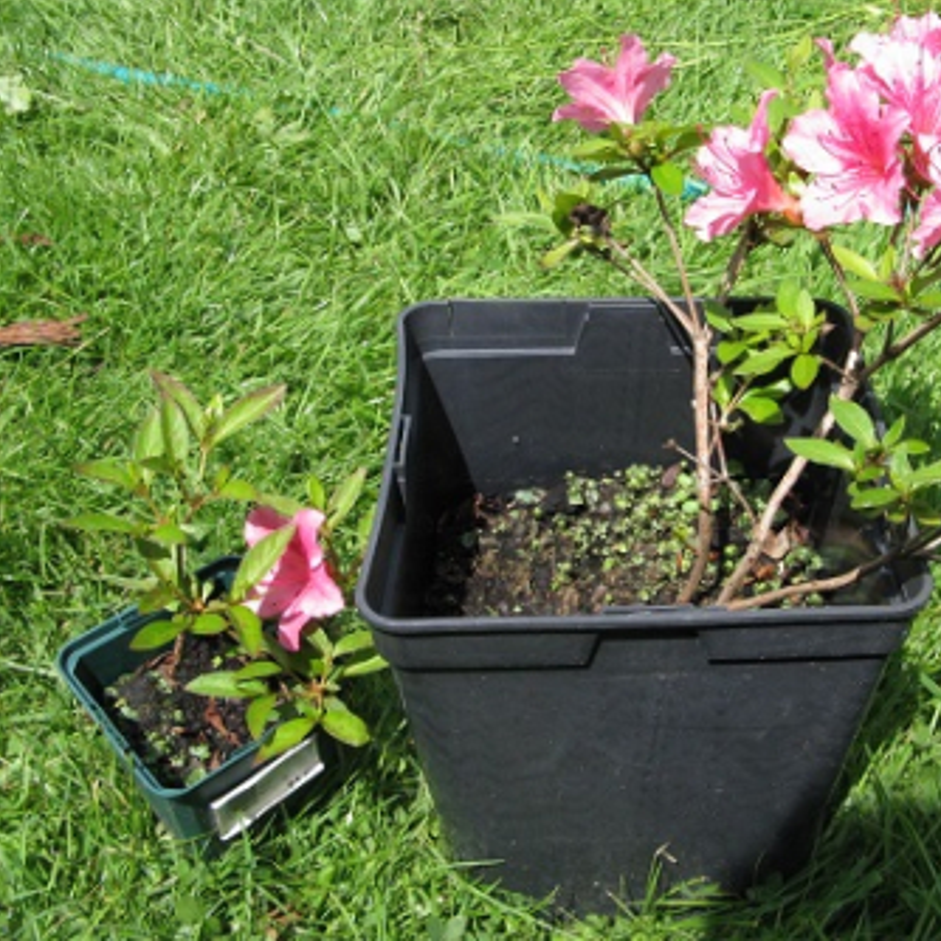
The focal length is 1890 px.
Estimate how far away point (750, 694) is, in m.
0.816
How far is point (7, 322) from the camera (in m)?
1.171
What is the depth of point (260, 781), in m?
0.896
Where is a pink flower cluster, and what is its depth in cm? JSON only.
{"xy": [886, 128], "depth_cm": 73.1}
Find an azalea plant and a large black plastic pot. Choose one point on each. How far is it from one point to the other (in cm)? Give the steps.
Azalea plant: at (894, 285), depth: about 77.6 cm
Large black plastic pot: at (607, 683), depth: about 80.6 cm
Gap across the image: about 20.4 cm
Depth gap = 80.6 - 77.6 = 3.0 cm
Straight-line distance = sqrt(gap across the image^2 + depth gap^2) = sqrt(20.4^2 + 3.0^2) = 20.6 cm
